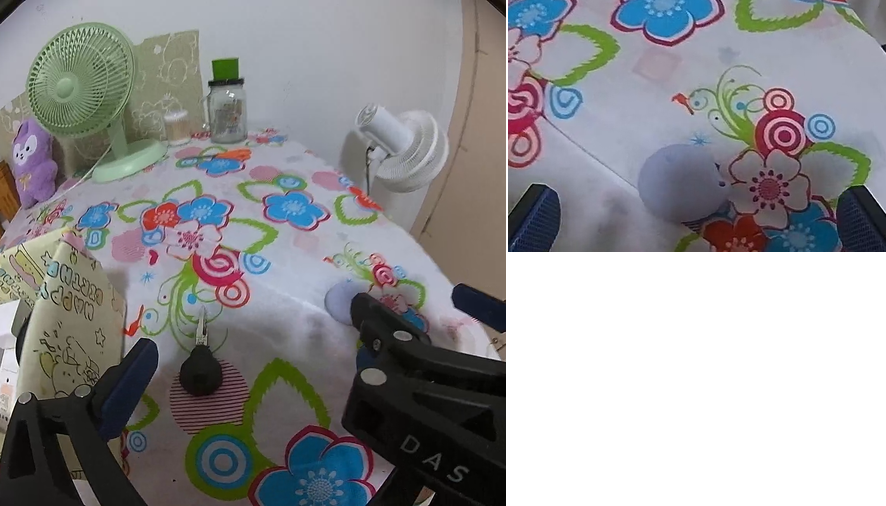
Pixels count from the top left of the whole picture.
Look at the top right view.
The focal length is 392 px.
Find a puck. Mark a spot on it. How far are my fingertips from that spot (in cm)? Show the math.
Where the fingertips would meet: pixel (699, 192), depth ≈ 12.9 cm
Puck: pixel (679, 183), depth ≈ 18.1 cm
Ahead = object depth - fingertip depth = 18.1 - 12.9 = 5.2 cm
Right of the fingertips ≈ -0.9 cm
Down from the fingertips ≈ 1.0 cm
Total distance = sqrt(ahead^2 + right^2 + down^2) = sqrt(5.2^2 + (-0.9)^2 + 1.0^2) = 5.4 cm
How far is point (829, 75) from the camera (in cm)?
21.9
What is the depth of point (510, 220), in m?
0.091
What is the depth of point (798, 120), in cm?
20.3
